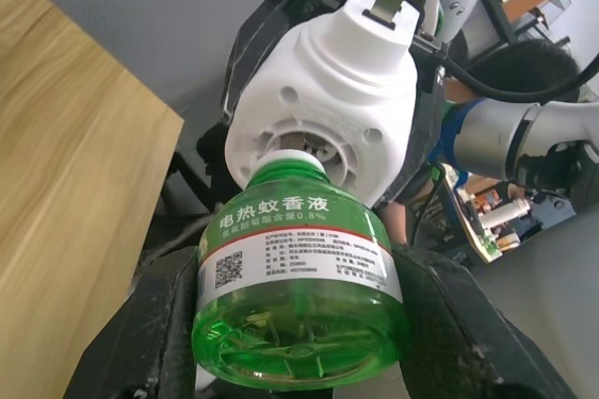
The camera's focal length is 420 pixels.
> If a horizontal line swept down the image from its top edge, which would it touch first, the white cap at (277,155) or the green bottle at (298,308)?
the white cap
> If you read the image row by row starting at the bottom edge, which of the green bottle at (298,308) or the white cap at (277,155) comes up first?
the green bottle
